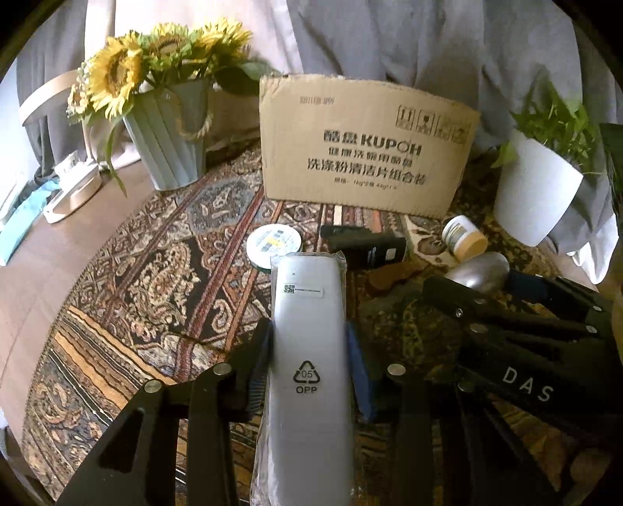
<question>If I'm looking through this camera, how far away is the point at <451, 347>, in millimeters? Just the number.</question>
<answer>155</answer>
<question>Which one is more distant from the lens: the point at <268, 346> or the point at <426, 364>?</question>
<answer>point at <426, 364></answer>
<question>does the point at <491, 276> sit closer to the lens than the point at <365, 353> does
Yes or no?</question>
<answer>no</answer>
